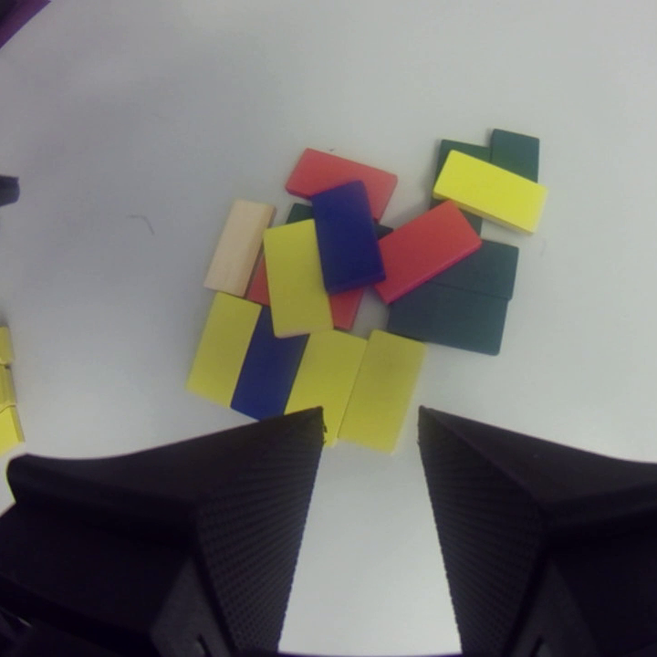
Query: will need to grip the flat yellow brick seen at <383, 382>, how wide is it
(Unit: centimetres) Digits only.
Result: 2.1
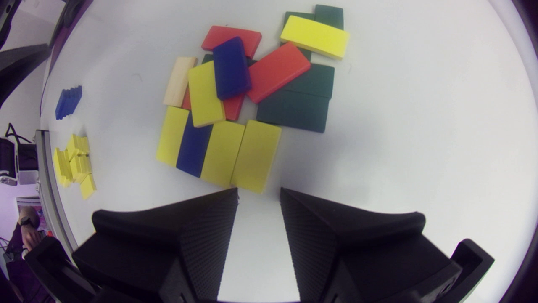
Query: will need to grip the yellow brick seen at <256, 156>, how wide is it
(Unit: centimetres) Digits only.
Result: 2.2
